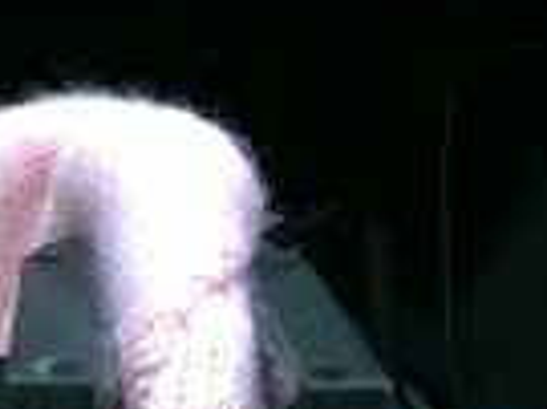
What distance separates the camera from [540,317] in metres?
1.579

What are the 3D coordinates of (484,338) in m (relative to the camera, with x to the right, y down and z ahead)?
(0.356, 0.237, 1.656)

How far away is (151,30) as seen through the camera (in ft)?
4.298

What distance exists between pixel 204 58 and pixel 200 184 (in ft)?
4.304

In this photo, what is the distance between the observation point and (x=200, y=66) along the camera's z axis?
1398 mm

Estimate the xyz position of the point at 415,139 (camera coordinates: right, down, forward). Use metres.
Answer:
(0.232, -0.110, 1.615)

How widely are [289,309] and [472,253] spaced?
1599 millimetres

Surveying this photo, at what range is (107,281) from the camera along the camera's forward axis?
0.091 meters

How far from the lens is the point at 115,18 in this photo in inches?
49.77

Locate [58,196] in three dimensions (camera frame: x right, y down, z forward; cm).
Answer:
(-3.0, -0.1, 11.9)

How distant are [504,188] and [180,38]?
0.616 meters

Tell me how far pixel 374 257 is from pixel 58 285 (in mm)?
1625

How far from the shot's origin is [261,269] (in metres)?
0.100

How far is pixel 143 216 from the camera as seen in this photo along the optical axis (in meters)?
0.095

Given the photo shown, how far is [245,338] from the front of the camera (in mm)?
88

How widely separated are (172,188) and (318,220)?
5.244ft

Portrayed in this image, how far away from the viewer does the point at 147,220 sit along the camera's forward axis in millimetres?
94

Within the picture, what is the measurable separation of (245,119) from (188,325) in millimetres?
1440
